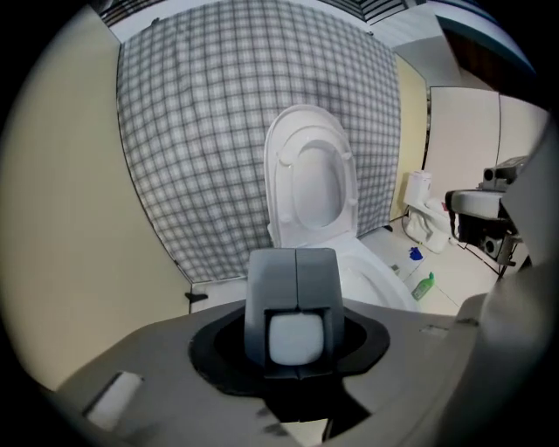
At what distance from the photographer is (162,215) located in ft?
1.954

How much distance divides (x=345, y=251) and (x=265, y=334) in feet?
1.774

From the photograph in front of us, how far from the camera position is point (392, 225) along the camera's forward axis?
1.278 meters

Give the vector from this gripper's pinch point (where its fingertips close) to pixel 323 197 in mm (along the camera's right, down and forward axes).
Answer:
(165, -171, 417)

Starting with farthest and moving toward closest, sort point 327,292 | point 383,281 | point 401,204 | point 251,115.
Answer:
1. point 401,204
2. point 251,115
3. point 383,281
4. point 327,292

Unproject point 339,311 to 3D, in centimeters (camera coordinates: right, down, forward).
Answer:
(3.4, 5.1, 6.7)

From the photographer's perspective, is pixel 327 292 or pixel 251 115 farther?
pixel 251 115

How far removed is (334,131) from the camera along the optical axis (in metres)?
0.387

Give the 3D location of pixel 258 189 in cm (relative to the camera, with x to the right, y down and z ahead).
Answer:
(-11.7, -18.7, 64.7)

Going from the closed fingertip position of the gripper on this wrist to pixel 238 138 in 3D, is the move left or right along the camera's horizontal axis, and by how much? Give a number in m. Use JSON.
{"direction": "left", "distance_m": 0.202}

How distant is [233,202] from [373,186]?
1.034m

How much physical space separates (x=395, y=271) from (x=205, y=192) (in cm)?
125.4

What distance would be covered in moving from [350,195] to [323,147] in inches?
8.71

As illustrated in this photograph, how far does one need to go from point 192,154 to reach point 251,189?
0.330 m

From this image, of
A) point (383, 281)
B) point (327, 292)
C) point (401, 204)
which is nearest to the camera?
point (327, 292)

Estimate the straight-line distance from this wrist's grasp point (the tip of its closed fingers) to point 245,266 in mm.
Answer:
820

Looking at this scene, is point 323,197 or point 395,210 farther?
point 395,210

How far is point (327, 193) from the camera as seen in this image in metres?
0.526

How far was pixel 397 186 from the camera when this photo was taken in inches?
42.16

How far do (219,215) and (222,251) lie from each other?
0.248 m

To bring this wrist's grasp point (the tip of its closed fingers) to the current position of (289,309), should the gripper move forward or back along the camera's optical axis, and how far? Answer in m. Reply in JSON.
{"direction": "back", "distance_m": 0.040}

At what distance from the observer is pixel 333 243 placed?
1.790ft

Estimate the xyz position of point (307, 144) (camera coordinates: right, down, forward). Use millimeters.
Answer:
(83, -273, 396)

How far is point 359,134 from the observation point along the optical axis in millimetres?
663

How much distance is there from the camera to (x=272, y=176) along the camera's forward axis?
39.1cm

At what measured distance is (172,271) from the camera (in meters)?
0.707
